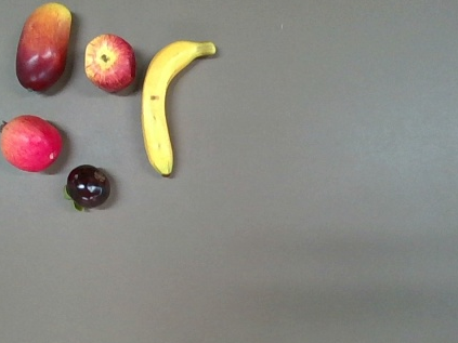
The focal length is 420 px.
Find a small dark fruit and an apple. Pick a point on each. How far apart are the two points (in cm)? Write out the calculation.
Small dark fruit: pixel (87, 188), depth ≈ 57.4 cm
Apple: pixel (110, 60), depth ≈ 54.1 cm
Gap across the image ≈ 16.8 cm
Depth gap = 57.4 − 54.1 = 3.3 cm
Total distance = √(gap across the image² + depth gap²) = √(16.8² + 3.3²) = 17.1 cm
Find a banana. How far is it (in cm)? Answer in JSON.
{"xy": [178, 54], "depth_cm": 56.3}
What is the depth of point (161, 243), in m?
0.620
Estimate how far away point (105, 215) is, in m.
0.622
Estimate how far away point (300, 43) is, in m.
0.583
